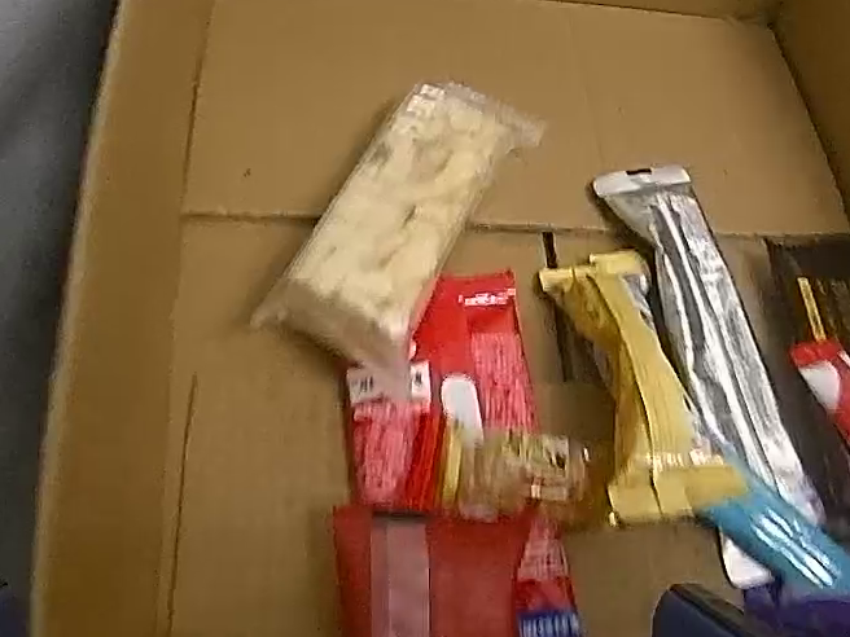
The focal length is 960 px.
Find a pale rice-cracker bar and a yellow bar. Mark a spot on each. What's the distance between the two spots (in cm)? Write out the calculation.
Pale rice-cracker bar: at (398, 224), depth: about 30.2 cm
Yellow bar: at (644, 399), depth: about 26.3 cm
Difference across the image: about 8.6 cm
Depth difference = 30.2 - 26.3 = 3.9 cm
Total distance = sqrt(difference across the image^2 + depth difference^2) = sqrt(8.6^2 + 3.9^2) = 9.4 cm
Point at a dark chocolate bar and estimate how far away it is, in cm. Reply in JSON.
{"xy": [845, 321], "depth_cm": 31.0}
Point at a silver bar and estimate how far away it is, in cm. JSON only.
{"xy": [715, 321], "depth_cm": 31.2}
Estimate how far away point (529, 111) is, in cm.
37.4
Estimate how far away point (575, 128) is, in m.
0.370
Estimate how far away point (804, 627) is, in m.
0.248
